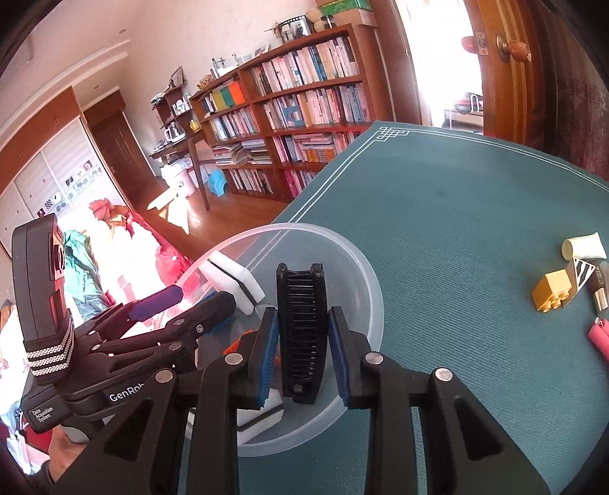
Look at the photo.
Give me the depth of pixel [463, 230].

Close to 8.3 inches.

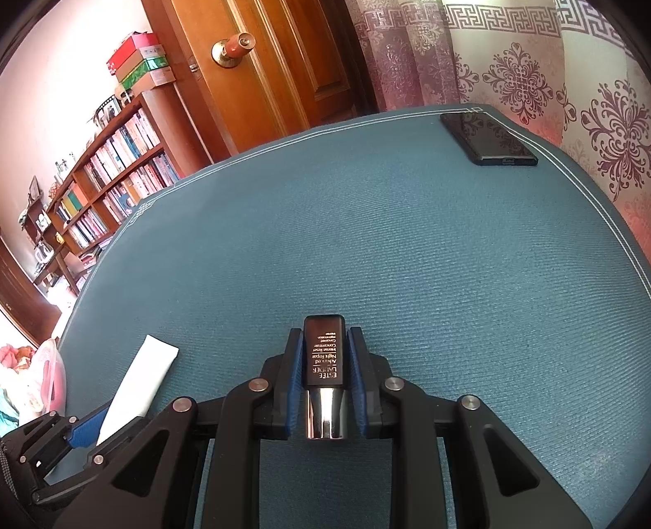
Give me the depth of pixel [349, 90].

Close to 26.5 inches.

